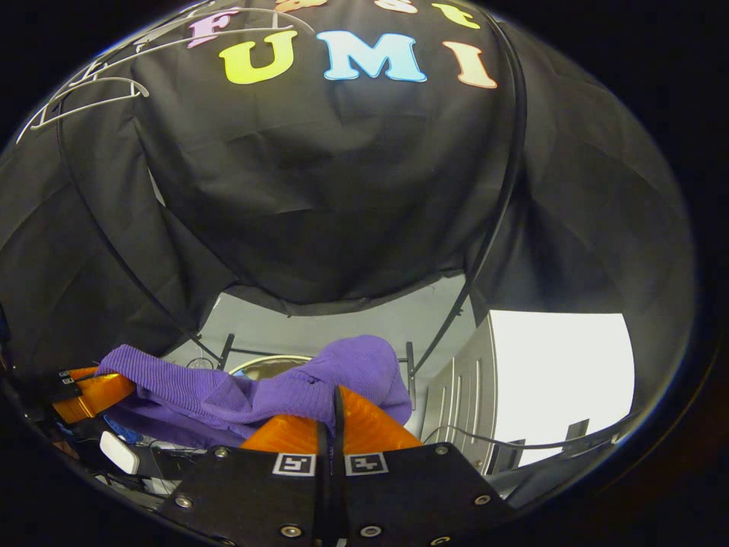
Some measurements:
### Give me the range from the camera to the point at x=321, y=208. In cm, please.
Approximately 90.6 centimeters

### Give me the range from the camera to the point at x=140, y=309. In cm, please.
Approximately 76.8 centimeters

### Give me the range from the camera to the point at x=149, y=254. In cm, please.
Approximately 75.6 centimeters

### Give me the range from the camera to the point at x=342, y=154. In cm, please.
Approximately 75.0 centimeters

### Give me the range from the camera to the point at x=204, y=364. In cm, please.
Approximately 109.8 centimeters

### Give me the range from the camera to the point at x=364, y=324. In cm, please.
Approximately 135.6 centimeters

